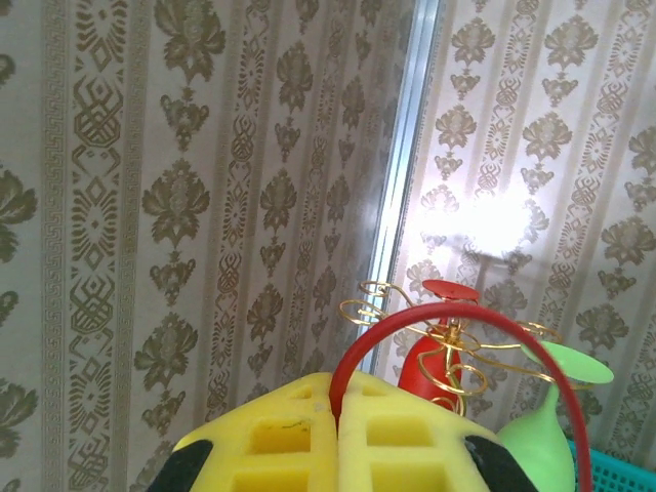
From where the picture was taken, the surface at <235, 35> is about 34.1 centimeters away.
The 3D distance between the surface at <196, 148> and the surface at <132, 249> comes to 9.8 centimeters.
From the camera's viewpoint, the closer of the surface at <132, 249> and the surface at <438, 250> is the surface at <132, 249>.
